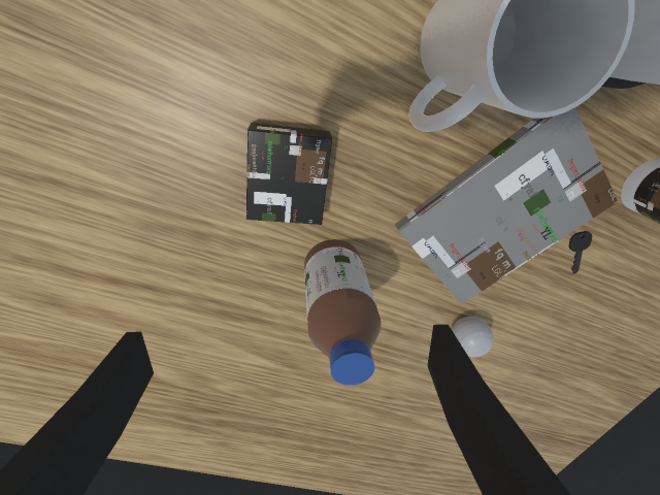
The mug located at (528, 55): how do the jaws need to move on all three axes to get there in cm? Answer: 15.8 to the right / 8.0 up / 20.6 forward
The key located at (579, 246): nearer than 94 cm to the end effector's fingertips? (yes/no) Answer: Yes.
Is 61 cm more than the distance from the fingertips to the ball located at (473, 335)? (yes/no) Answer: Yes.
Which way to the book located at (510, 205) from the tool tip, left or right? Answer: right
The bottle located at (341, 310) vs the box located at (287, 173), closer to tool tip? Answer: bottle
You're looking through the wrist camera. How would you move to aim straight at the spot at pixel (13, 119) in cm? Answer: 21.8 to the left / 3.8 up
